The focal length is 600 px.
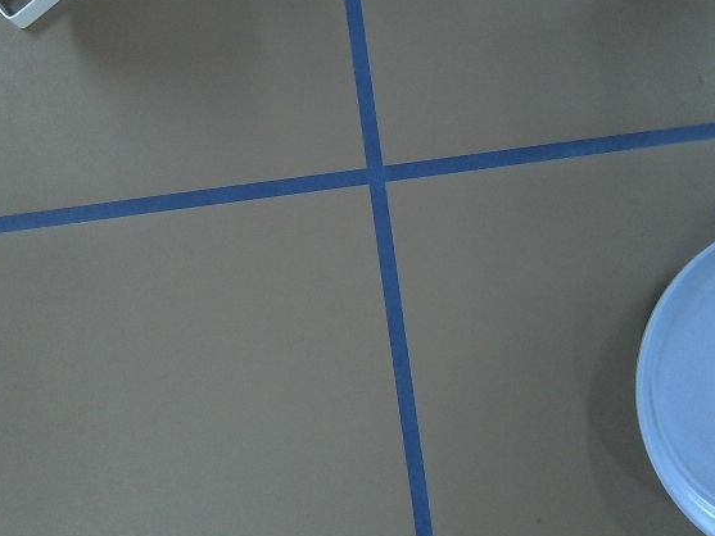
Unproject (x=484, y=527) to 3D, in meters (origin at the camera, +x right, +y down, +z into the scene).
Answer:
(0.076, 0.155, 0.357)

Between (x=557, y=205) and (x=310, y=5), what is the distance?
0.637ft

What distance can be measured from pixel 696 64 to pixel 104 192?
14.53 inches

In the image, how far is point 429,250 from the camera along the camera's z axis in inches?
14.19

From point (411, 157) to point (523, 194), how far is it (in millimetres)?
71

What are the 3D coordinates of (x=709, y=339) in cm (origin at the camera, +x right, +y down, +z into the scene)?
(21.1, 4.3, 35.8)

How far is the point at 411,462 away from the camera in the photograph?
1.172 feet

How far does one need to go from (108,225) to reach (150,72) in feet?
0.317

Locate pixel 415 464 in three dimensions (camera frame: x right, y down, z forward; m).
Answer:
(0.034, 0.117, 0.357)

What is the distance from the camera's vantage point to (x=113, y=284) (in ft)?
1.179

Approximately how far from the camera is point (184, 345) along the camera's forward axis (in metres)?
0.359

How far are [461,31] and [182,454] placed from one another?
306 millimetres

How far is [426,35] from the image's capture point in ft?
1.192

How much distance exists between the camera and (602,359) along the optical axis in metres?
0.360

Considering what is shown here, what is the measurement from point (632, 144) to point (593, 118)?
0.028m

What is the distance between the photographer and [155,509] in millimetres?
357

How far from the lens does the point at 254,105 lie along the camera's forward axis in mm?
362

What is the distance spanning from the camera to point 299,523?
35.6cm
